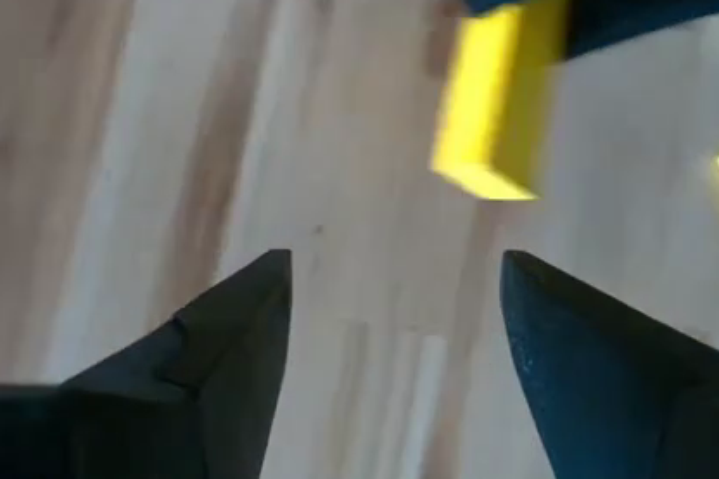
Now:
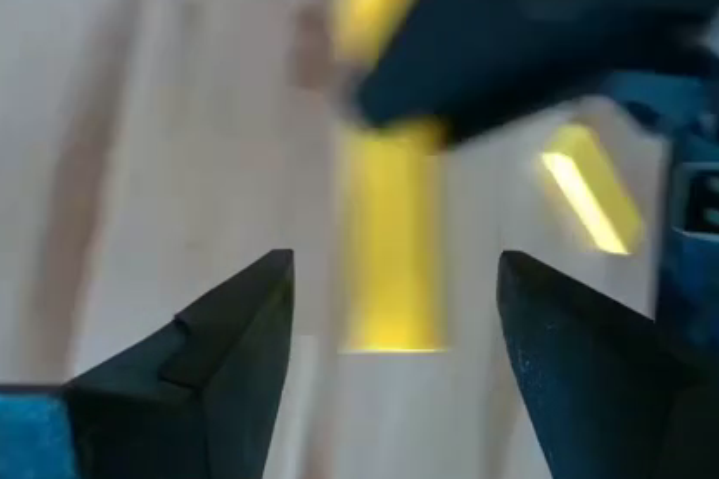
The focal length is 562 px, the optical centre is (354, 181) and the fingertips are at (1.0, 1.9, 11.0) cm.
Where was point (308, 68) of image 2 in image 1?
[433, 56]
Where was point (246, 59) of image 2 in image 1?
[371, 47]
